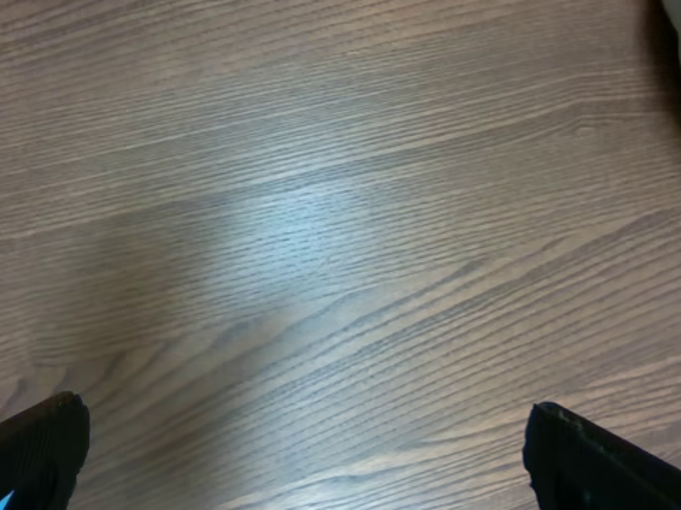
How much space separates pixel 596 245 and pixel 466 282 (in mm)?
119

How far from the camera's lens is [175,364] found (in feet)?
1.01

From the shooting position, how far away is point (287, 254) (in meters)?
0.33

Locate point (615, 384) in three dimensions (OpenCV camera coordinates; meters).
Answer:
(0.222, 0.105, 0.386)

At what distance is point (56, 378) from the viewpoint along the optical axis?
0.29 m

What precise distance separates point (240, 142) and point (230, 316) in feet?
0.40

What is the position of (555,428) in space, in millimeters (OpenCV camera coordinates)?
(40, 32, 88)

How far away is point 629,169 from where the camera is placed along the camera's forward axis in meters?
0.40

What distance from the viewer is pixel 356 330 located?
1.107 feet

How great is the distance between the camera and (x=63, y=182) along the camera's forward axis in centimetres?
29.5

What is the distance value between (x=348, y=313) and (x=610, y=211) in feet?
0.77

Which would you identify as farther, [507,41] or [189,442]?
[507,41]

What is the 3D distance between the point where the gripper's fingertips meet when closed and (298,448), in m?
0.25

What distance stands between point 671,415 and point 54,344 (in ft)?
1.58

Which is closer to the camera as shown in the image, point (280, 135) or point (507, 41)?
point (280, 135)

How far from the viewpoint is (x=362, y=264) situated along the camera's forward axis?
0.34 meters

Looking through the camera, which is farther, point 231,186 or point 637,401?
point 637,401

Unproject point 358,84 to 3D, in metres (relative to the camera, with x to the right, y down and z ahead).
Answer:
(0.012, -0.127, 0.344)

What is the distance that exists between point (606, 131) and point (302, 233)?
0.878 ft

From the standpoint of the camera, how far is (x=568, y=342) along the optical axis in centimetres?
37.8

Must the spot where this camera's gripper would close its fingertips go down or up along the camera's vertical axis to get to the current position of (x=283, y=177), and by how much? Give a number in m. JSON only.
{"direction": "up", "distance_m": 0.089}

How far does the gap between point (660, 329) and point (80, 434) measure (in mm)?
443

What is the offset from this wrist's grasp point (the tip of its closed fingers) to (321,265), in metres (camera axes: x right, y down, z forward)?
(-0.007, -0.026, 0.238)

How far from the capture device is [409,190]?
351 mm

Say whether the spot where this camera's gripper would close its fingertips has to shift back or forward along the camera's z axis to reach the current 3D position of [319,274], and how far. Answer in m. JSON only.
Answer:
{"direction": "forward", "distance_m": 0.238}
